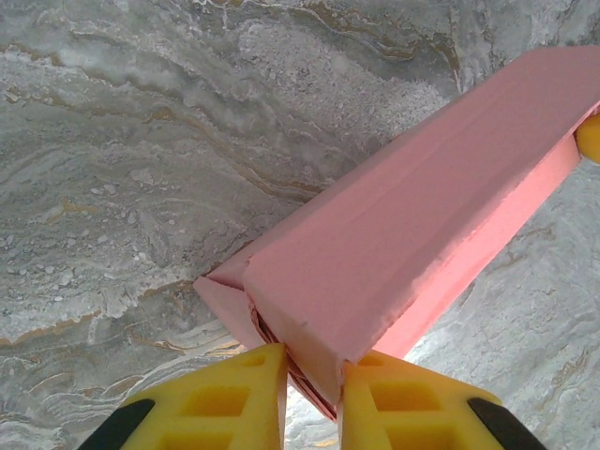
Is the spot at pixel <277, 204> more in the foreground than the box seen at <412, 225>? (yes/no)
no

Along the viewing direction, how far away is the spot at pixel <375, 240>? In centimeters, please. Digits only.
8.7

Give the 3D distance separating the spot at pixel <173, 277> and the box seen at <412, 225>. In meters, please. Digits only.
0.133

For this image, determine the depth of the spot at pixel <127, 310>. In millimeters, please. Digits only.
172

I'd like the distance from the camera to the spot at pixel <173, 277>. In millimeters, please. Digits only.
182

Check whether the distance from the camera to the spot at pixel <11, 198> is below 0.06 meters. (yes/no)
no

